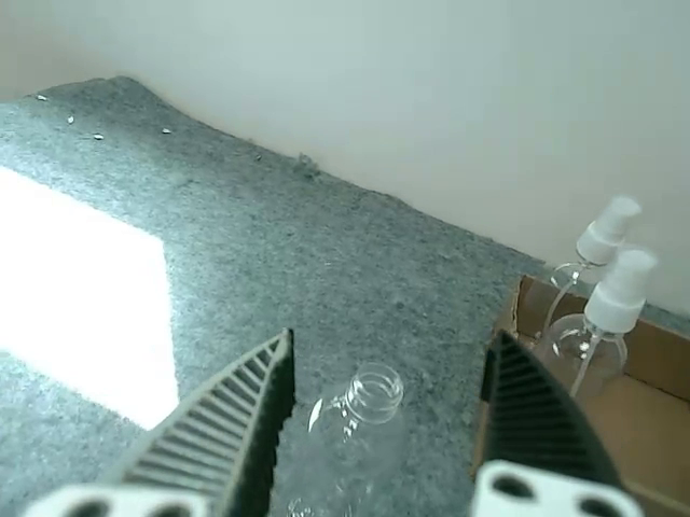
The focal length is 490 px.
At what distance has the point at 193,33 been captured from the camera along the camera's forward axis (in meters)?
0.523

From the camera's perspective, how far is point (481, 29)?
0.421 m

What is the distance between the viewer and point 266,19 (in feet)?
1.592

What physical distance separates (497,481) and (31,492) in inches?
9.70

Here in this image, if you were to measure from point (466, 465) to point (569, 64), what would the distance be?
0.333 m

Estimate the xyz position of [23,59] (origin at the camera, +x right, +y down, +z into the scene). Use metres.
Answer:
(-0.417, -0.263, 0.632)

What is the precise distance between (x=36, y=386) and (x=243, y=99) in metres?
0.372

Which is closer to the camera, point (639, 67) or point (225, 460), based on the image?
point (225, 460)

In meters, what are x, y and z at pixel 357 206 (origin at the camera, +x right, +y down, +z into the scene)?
(0.015, -0.057, 0.503)

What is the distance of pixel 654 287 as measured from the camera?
1.581ft

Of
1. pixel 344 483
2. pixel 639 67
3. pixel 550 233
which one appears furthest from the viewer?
pixel 550 233

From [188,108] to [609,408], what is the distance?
52.3 cm

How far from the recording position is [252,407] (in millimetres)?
98

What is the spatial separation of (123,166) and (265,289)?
0.205 m

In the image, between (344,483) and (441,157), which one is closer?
(344,483)

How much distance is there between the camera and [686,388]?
37.1 centimetres

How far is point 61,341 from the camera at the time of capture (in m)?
0.300

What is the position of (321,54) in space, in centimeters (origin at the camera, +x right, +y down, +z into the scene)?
(-2.1, -20.5, 48.3)

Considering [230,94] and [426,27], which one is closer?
[426,27]

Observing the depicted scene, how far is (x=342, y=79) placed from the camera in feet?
1.604

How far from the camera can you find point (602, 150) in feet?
1.432

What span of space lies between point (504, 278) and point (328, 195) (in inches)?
7.65

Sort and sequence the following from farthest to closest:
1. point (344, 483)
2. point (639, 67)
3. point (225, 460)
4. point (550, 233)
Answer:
1. point (550, 233)
2. point (639, 67)
3. point (344, 483)
4. point (225, 460)
